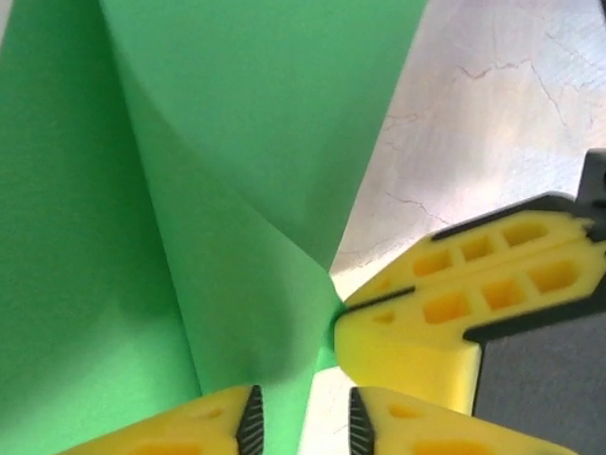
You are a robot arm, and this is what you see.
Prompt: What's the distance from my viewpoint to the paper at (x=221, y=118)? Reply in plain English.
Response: 103 millimetres, roughly.

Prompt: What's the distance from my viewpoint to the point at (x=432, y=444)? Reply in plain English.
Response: 70 millimetres, roughly.

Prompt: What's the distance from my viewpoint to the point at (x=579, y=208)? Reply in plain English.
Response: 123 millimetres, roughly.

